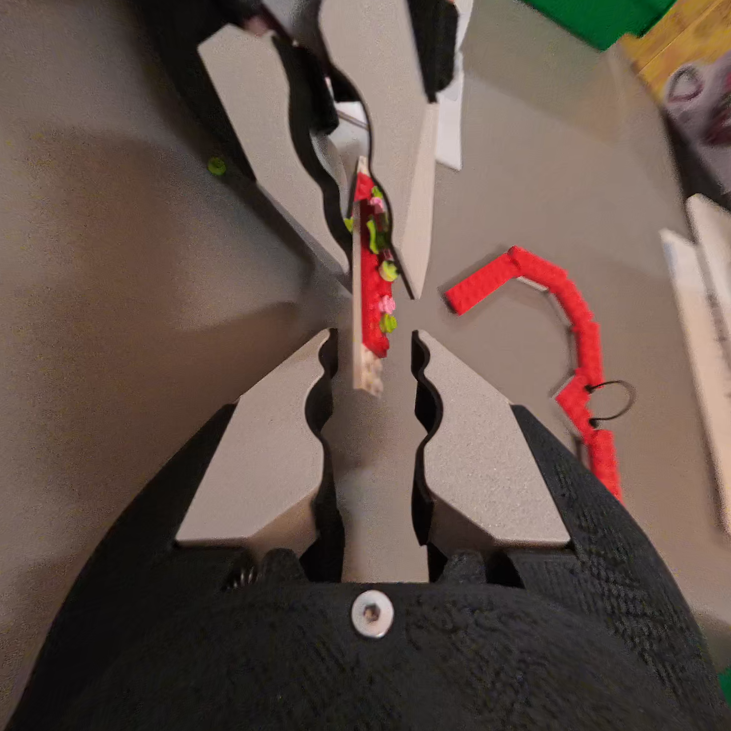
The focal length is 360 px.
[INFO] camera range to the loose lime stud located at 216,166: 17.6 centimetres
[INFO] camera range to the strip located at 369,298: 13.0 centimetres
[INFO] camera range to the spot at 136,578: 5.9 centimetres
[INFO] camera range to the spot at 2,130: 14.5 centimetres
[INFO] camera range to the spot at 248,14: 11.4 centimetres
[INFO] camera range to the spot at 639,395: 26.4 centimetres
